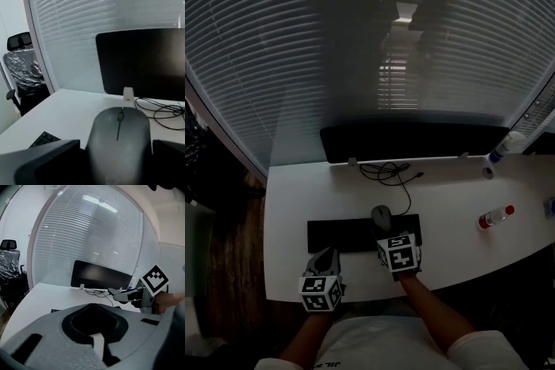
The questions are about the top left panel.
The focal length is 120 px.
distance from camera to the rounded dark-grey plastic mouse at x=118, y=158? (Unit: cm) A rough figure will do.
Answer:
8 cm
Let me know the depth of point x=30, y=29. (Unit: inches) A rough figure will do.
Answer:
22 in
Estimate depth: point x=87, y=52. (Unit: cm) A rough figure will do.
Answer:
48 cm
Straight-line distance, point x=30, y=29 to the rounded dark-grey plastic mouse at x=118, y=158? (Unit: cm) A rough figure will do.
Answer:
72 cm
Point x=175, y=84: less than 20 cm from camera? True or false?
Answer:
false
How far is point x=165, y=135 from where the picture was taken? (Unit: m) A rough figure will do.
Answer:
0.27 m
